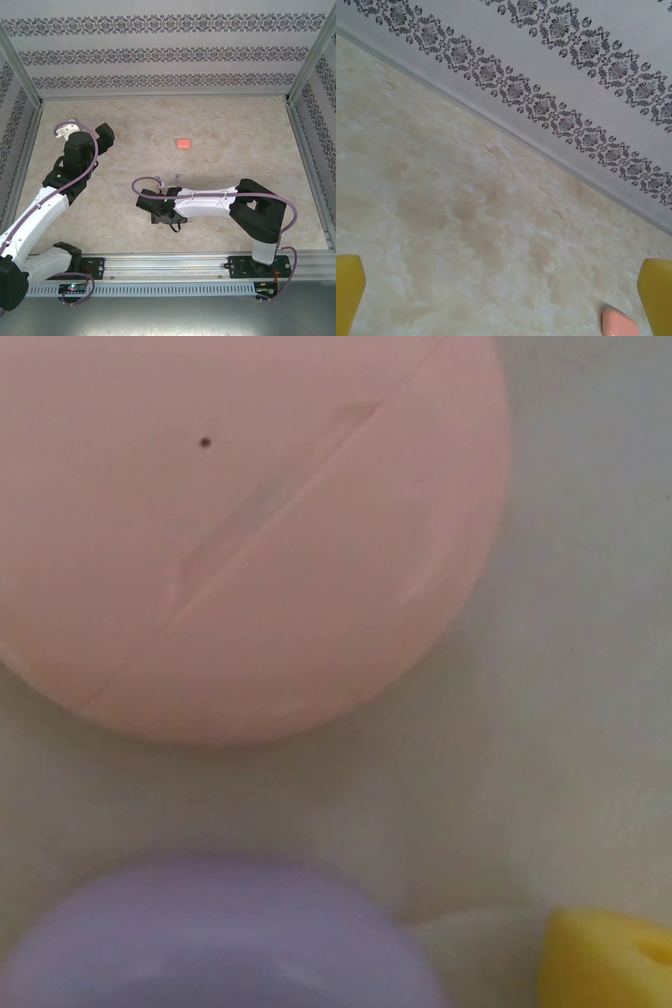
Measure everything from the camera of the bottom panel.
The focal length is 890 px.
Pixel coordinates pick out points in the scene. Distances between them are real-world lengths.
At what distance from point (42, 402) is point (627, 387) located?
56 mm

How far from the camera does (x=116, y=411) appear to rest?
6.4 centimetres

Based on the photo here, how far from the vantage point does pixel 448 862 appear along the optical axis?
95mm

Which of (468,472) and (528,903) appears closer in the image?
(468,472)

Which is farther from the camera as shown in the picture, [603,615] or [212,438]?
[603,615]

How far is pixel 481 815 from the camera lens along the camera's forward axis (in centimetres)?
9.5

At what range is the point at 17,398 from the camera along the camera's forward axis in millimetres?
63

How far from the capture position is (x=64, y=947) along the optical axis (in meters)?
0.07

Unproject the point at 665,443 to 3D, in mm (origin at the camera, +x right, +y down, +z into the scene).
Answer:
(32, -22, 89)

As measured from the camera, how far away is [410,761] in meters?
0.09

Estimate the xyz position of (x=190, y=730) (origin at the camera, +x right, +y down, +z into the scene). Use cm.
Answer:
(-1.2, 0.5, 7.1)

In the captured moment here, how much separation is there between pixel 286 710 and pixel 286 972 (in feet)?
0.07

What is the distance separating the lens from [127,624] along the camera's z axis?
6.7cm

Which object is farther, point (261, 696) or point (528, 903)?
point (528, 903)

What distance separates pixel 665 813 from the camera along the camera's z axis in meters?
0.10

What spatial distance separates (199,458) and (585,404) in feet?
0.14

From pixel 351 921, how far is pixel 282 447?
0.04 meters

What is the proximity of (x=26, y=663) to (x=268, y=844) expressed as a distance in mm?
35

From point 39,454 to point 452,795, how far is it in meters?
0.05

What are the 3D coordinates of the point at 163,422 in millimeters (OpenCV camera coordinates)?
(-13, -19, 65)

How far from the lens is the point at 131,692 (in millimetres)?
69
